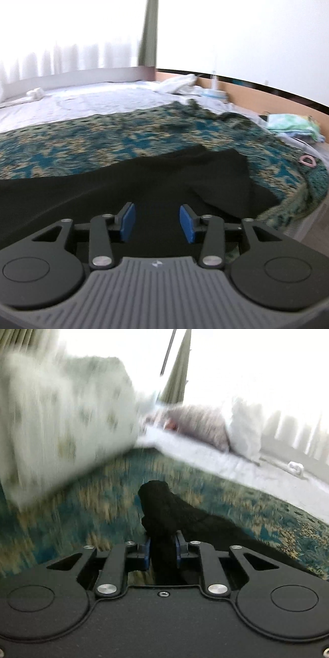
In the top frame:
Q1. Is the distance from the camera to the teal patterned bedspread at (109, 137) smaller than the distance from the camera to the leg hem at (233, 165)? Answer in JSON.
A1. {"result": false}

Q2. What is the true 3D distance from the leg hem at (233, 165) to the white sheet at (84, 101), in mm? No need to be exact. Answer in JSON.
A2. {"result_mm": 830}

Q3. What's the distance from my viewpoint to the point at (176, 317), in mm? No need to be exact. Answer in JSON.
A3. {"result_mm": 35}

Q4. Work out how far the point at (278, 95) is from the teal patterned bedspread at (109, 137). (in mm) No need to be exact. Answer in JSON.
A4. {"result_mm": 751}

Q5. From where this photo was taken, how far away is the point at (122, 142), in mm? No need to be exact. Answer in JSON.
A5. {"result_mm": 445}

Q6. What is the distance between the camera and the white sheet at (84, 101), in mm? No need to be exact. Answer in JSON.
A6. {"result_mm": 880}

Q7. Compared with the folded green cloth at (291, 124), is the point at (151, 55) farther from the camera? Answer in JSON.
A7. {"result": true}

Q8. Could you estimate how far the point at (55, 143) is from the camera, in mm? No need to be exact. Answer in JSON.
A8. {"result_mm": 437}

